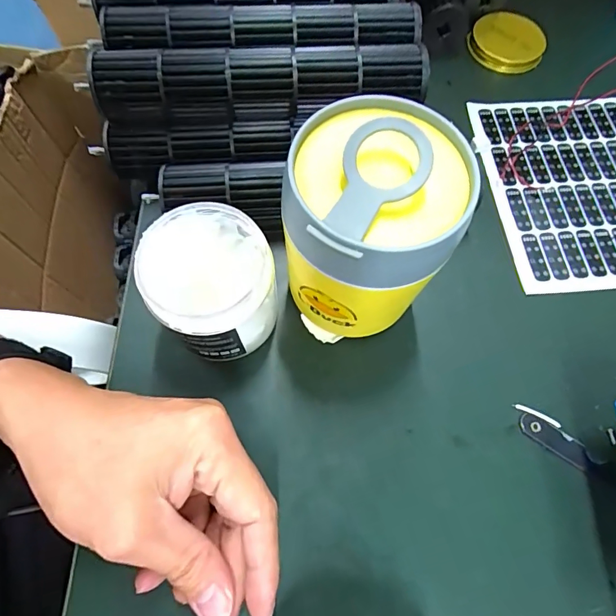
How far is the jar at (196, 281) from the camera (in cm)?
25.8
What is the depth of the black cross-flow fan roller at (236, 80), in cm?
30.7
